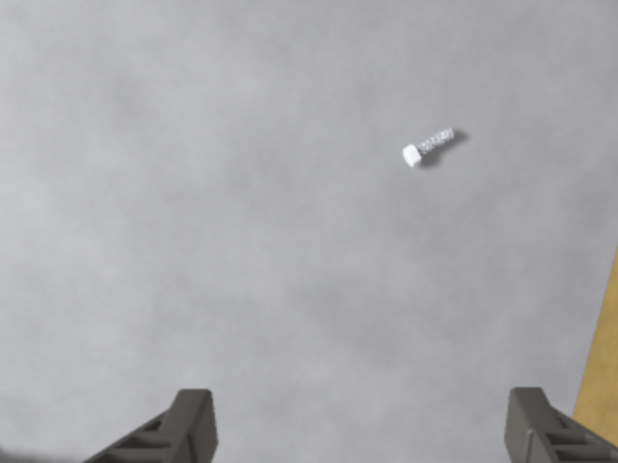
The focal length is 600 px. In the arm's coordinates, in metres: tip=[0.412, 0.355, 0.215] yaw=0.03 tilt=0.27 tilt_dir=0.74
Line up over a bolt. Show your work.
Bolt: at (427, 147)
Spot straight below the gripper: (284, 259)
Error right in the image ≈ 0.102 m
Error up in the image ≈ 0.078 m
Image right, in the arm's axes = (cos(yaw), sin(yaw)) = (cos(0.03), sin(0.03)) = (1.000, 0.030)
Image up, in the arm's axes = (-sin(yaw), cos(yaw)) = (-0.030, 1.000)
Move = error right * image right + error up * image up = 0.102 * (1.000, 0.030) + 0.078 * (-0.030, 1.000) = (0.100, 0.081) m
Target = tip + move = (0.412, 0.355) + (0.100, 0.081) = (0.512, 0.436) m
Distance to move = sqrt(0.100^2 + 0.081^2) = 0.129 m
Lined up before moving (within 0.02 m)? 0.129 >= 0.02, so no
